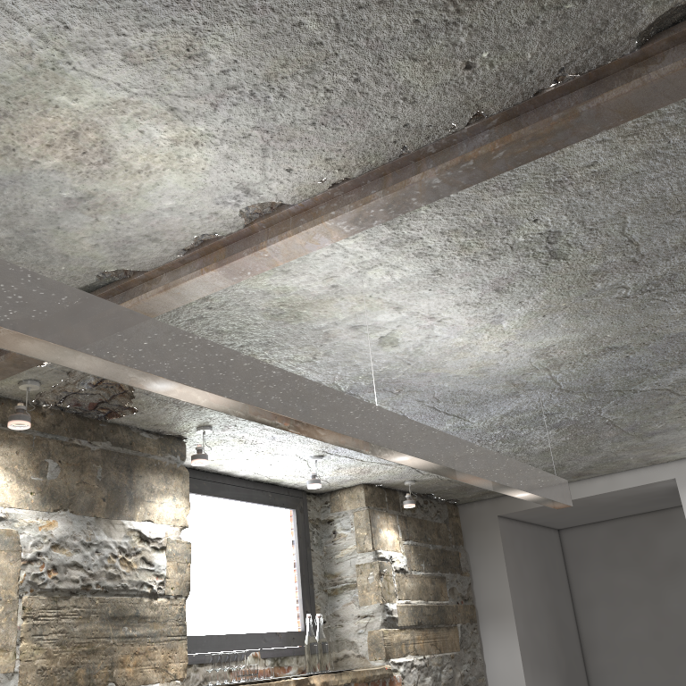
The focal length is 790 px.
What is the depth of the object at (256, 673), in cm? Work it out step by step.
Opposite edges: (237, 674), (273, 668)
Real size ≈ 17.6 cm
Apparent size = √((273 - 237)² + (674 - 668)²) = 36 px
Depth = focal length × real size / apparent size = 790 × 17.6 / 36 = 386.2 cm
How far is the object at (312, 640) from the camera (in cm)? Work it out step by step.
Opposite edges: (310, 613), (313, 673)
Real size ≈ 31.4 cm
Apparent size = √((313 - 310)² + (673 - 613)²) = 60 px
Depth = focal length × real size / apparent size = 790 × 31.4 / 60 = 413.4 cm
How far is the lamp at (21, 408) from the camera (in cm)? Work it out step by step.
Opposite edges: (29, 379), (18, 430)
Real size ≈ 18.7 cm
Apparent size = √((29 - 18)² + (430 - 379)²) = 52 px
Depth = focal length × real size / apparent size = 790 × 18.7 / 52 = 284.1 cm
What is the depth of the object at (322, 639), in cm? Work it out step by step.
Opposite edges: (320, 613), (325, 672)
Real size ≈ 31.5 cm
Apparent size = √((325 - 320)² + (672 - 613)²) = 59 px
Depth = focal length × real size / apparent size = 790 × 31.5 / 59 = 421.8 cm
